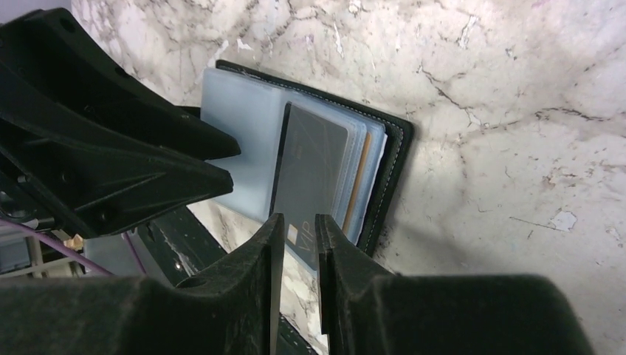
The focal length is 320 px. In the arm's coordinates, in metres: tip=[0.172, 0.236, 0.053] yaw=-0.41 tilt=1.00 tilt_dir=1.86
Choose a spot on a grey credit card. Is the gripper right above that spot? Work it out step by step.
Grey credit card: at (309, 166)
Where the gripper would land: (337, 208)
Offset right in the picture ≈ -0.020 m
Offset up in the picture ≈ 0.021 m
Picture right, in the arm's axes = (cos(yaw), sin(yaw)) = (cos(-0.41), sin(-0.41)) = (0.917, -0.399)
Picture up, in the arm's axes = (-sin(yaw), cos(yaw)) = (0.399, 0.917)
Move = offset right · picture right + offset up · picture up = -0.020 · (0.917, -0.399) + 0.021 · (0.399, 0.917) = (-0.010, 0.027) m
Goal = tip + move = (0.172, 0.236) + (-0.010, 0.027) = (0.162, 0.263) m
Distance to move = √((-0.010)² + 0.027²) = 0.029 m
Lined up (within 0.02 m)? 0.029 ≥ 0.02, so no
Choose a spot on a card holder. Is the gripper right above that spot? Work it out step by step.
Card holder: at (399, 127)
Where the gripper would land: (337, 208)
Offset right in the picture ≈ 0.029 m
Offset up in the picture ≈ 0.042 m
Picture right, in the arm's axes = (cos(yaw), sin(yaw)) = (cos(-0.41), sin(-0.41)) = (0.917, -0.399)
Picture up, in the arm's axes = (-sin(yaw), cos(yaw)) = (0.399, 0.917)
Move = offset right · picture right + offset up · picture up = 0.029 · (0.917, -0.399) + 0.042 · (0.399, 0.917) = (0.043, 0.027) m
Goal = tip + move = (0.172, 0.236) + (0.043, 0.027) = (0.215, 0.263) m
Distance to move = √(0.043² + 0.027²) = 0.051 m
Lined up (within 0.02 m)? 0.051 ≥ 0.02, so no
